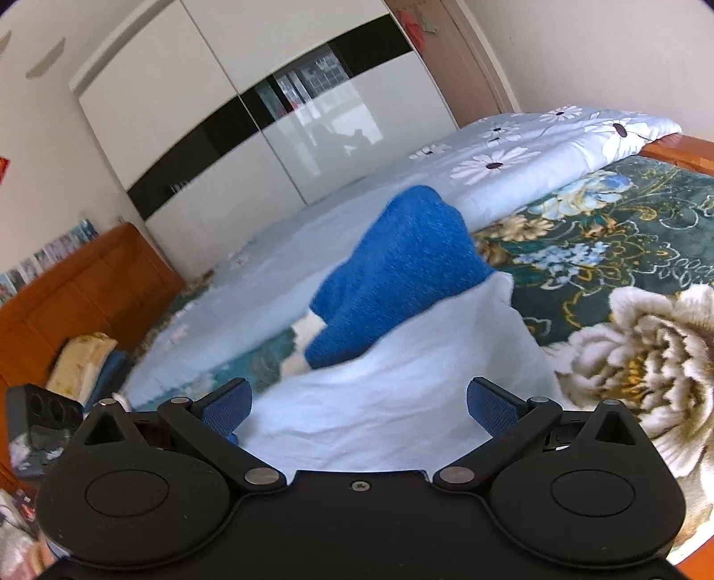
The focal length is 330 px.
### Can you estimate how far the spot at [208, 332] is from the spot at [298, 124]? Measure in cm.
Straight line: 152.0 cm.

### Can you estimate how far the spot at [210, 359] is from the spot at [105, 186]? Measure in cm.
Straight line: 201.2 cm.

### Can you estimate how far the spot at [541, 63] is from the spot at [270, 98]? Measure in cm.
Straight line: 211.8 cm.

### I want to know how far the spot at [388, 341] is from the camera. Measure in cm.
The camera is 24.5 cm from the spot at [388, 341].

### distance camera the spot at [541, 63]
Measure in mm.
It's about 1885 mm away.

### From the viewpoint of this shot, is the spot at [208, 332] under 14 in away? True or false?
False.

